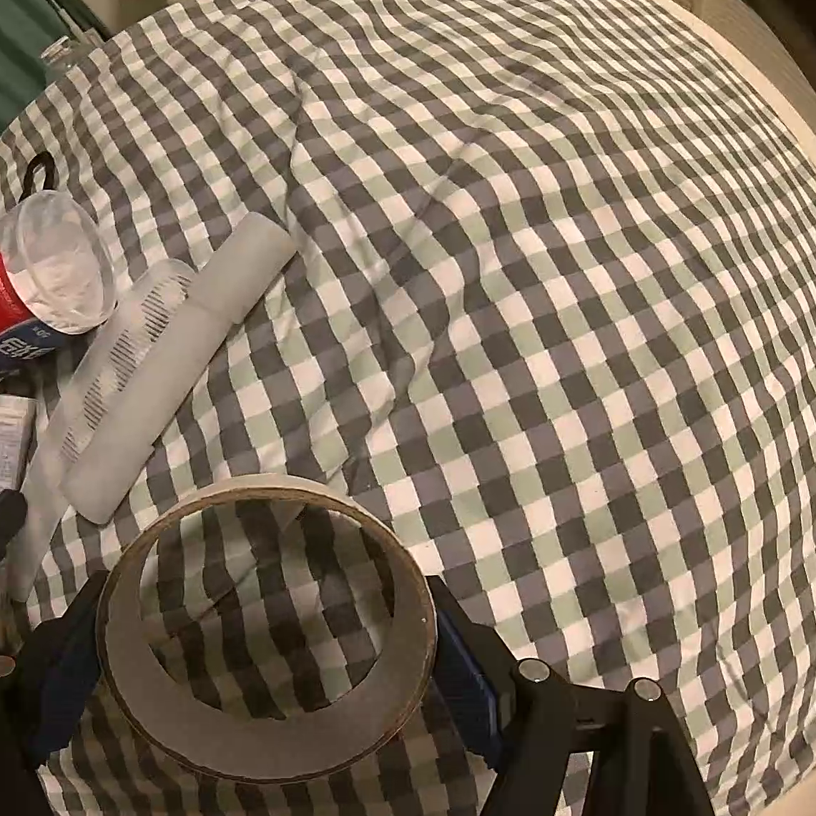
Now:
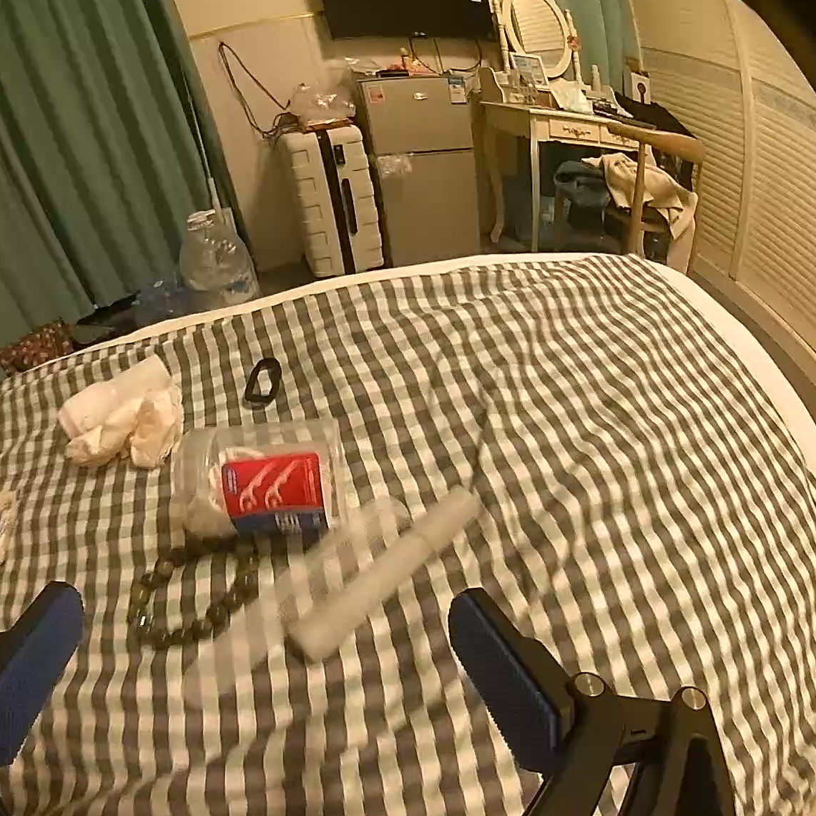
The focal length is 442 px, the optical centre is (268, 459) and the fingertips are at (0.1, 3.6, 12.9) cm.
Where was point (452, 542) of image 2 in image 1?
[262, 299]
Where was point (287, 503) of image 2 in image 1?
out of view
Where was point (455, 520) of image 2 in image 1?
[257, 266]
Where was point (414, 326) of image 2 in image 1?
[194, 41]
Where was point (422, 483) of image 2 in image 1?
[215, 225]
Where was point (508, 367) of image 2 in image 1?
[338, 45]
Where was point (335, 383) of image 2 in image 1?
[98, 145]
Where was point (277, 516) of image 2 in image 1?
out of view
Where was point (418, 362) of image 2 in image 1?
[201, 78]
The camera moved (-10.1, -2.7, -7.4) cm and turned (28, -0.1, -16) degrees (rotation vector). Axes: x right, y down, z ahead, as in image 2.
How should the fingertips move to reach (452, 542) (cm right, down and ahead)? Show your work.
Same point in image 1: (262, 299)
Lens distortion: too large to triangulate
Depth by eye ~ 22.8 cm
Right of the camera ~ 10.3 cm
Down from the camera ~ 4.6 cm
Offset = (right, down, depth) - fingertips = (10.3, 4.6, 22.8) - (0.1, 3.6, 12.9) = (10.2, 1.0, 9.9) cm
Between the fingers? no
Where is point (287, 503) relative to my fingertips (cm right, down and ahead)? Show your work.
Same point in image 1: out of view, so can't triangulate
Depth by eye ~ 22.0 cm
Right of the camera = (x - centre x) * depth / focal length = (287 - 268) * 22.0 / 442 = 0.9 cm
Down from the camera = (y - centre y) * depth / focal length = (503 - 459) * 22.0 / 442 = 2.2 cm
Offset = (right, down, depth) - fingertips = (0.9, 2.2, 22.0) - (0.1, 3.6, 12.9) = (0.8, -1.4, 9.1) cm
Between the fingers? no
